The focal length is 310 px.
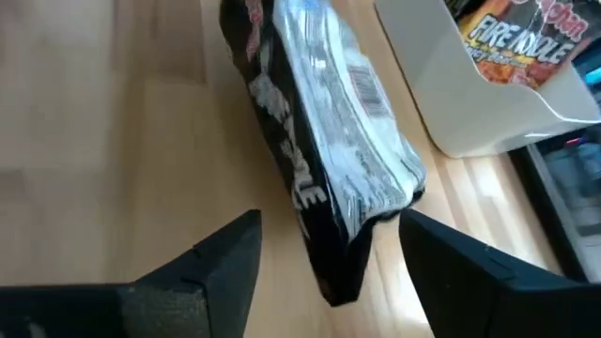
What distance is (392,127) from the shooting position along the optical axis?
6.42 inches

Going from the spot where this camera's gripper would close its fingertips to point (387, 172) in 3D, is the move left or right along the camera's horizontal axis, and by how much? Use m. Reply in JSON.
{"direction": "right", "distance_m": 0.025}

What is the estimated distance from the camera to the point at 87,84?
0.128 meters

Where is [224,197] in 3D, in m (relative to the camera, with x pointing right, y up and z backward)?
(-0.038, -0.013, -0.141)

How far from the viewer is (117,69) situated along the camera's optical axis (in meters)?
0.137

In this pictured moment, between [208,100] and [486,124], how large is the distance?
192 millimetres

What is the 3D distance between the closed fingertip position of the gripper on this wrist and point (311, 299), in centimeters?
5.6

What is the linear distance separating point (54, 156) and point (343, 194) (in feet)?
0.350

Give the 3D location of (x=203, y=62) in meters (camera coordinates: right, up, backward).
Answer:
(-0.056, 0.058, -0.164)

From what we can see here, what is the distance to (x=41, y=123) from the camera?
114mm

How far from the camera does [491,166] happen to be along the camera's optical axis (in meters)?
0.296

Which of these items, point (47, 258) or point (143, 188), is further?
point (143, 188)

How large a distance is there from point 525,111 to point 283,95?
178mm

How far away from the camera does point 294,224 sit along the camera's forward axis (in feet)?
0.508

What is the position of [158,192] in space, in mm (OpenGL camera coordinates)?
(-62, -10, -126)

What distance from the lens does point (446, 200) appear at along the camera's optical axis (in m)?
0.234

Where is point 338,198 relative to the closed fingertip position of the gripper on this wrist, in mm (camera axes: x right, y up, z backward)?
(0, 9, 12)

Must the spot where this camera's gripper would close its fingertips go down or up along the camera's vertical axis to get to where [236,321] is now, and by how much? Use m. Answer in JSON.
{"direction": "down", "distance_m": 0.020}

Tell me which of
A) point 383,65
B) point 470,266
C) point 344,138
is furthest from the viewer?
point 383,65

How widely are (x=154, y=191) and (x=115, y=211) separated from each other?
16mm

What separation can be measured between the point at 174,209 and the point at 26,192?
4.8 cm

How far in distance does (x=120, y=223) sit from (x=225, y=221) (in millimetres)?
41

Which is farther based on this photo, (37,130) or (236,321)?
(37,130)

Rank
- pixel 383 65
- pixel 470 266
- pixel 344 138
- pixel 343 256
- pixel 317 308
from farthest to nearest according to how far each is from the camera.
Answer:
1. pixel 383 65
2. pixel 317 308
3. pixel 344 138
4. pixel 343 256
5. pixel 470 266

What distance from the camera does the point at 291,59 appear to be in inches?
4.10

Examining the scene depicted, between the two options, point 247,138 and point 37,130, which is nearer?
point 37,130

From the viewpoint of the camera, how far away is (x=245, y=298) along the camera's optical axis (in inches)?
3.31
